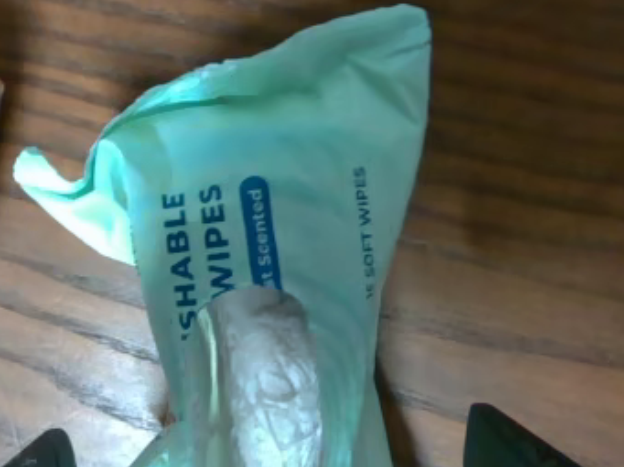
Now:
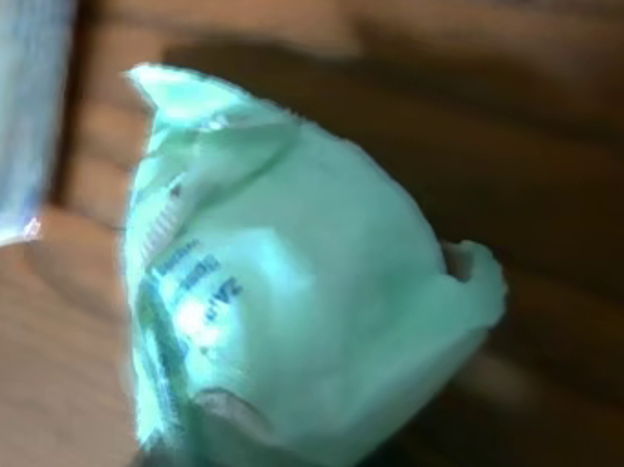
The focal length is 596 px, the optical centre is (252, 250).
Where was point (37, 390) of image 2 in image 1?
out of view
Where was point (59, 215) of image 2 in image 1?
out of view
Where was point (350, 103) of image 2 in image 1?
hidden
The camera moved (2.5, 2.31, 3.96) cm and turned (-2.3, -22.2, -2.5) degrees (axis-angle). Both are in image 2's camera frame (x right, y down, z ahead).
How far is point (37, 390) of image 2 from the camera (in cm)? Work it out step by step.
Same point in image 1: out of view, so can't triangulate
Depth by eye ~ 14.8 cm
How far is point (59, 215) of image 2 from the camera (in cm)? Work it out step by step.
Same point in image 1: out of view, so can't triangulate
Depth by eye ~ 13.1 cm
